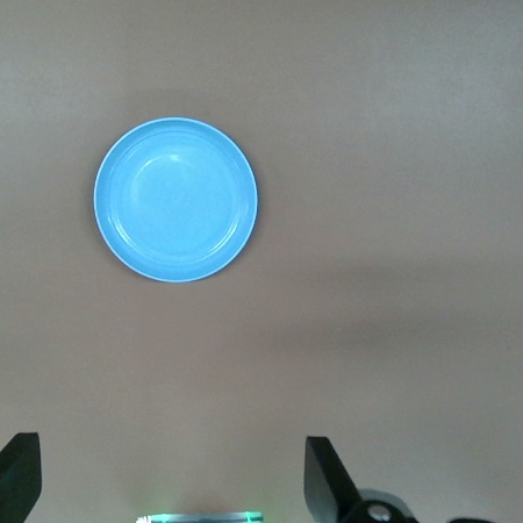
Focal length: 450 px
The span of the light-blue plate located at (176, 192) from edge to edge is 19.8 centimeters.
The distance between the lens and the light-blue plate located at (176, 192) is 56.6 centimeters.
